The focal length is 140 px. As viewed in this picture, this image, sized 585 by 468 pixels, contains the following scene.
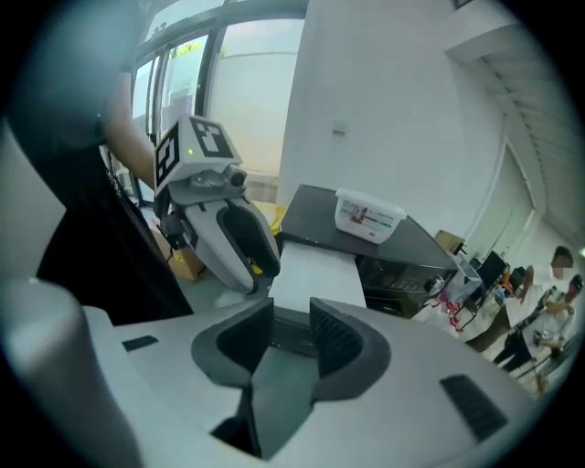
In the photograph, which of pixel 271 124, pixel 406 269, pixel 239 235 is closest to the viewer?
pixel 239 235

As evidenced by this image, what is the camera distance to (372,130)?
2.408ft

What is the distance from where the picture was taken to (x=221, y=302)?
770mm

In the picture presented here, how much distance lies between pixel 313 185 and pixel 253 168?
25.31 inches

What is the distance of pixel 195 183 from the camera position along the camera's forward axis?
113 millimetres

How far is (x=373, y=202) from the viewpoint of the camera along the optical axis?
275 mm

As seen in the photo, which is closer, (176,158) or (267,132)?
(176,158)

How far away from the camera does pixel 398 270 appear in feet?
0.957

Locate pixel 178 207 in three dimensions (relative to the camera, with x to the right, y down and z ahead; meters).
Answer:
(-0.105, -0.022, 0.105)

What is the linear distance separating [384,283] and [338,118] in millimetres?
992

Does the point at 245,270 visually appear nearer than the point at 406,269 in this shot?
Yes

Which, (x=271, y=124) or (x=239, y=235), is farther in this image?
(x=271, y=124)

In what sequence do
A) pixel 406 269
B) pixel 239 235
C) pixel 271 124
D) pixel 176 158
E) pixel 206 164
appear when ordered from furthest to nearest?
1. pixel 271 124
2. pixel 406 269
3. pixel 239 235
4. pixel 206 164
5. pixel 176 158

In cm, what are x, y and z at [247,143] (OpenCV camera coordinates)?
(-42.0, -82.4, 112.2)

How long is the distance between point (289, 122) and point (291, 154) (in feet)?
0.737

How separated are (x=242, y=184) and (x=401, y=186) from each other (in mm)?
1228

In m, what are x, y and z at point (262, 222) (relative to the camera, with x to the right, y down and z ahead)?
(-0.040, -0.013, 0.183)

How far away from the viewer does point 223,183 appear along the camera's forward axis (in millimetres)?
143

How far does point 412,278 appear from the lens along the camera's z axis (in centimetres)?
30.2

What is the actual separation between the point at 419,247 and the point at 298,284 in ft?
1.342

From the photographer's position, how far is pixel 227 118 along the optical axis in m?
1.005

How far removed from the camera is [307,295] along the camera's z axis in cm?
22.6

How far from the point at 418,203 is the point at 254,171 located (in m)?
1.538
